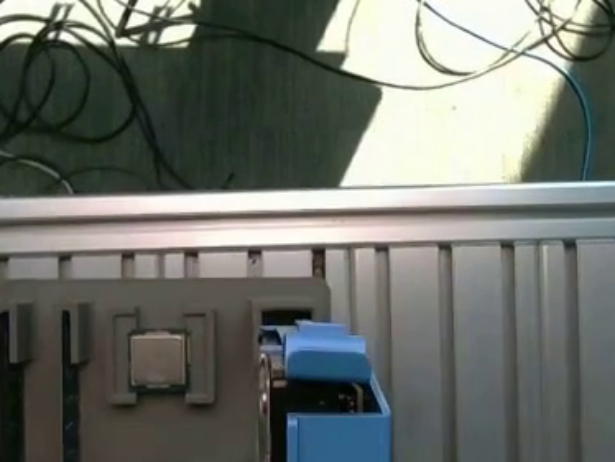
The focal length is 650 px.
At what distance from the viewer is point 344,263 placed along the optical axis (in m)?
0.413

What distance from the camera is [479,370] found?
41.1 centimetres

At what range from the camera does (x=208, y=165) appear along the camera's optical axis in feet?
4.106

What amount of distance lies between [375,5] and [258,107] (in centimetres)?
29.7

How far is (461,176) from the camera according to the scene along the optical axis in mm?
1278

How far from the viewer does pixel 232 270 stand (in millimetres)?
407

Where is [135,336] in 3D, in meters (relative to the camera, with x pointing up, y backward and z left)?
(-0.063, -0.381, 0.103)

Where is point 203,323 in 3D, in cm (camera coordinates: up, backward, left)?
(-5.6, -38.8, 6.3)

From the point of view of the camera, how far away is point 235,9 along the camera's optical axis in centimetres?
128.1

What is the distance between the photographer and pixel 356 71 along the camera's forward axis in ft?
4.212

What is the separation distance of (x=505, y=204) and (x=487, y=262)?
0.125ft

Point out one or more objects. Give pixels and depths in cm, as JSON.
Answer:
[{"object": "ribbed metal worktop", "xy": [569, 436], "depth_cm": 41.0}, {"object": "grey fixture plate", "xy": [178, 459], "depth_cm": 38.7}, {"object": "processor chip", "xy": [160, 362], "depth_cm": 38.0}]

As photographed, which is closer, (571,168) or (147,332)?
(147,332)

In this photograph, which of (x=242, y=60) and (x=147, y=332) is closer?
(x=147, y=332)

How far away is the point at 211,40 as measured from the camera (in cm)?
127.4

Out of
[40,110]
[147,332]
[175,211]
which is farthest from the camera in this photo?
[40,110]

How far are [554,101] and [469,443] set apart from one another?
1.040 m

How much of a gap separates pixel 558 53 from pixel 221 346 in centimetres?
113.3
